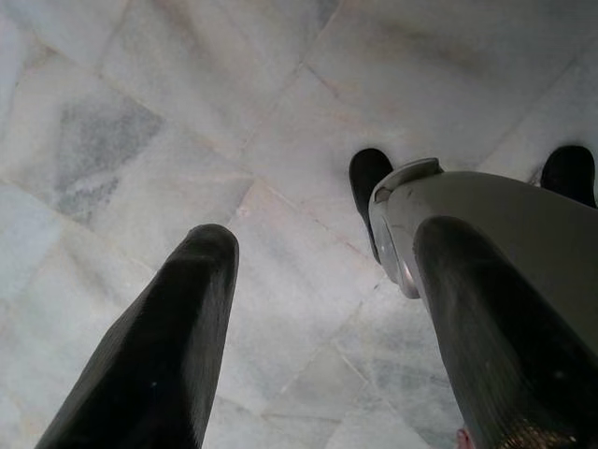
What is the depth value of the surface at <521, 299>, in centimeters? ~6.7 centimeters
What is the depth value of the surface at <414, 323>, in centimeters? ~63.8 centimeters
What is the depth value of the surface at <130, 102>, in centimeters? ~61.0 centimeters
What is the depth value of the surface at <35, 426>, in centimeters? ~76.6 centimeters
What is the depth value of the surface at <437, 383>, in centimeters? ~65.5 centimeters
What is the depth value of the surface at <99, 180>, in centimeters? ~64.4 centimeters
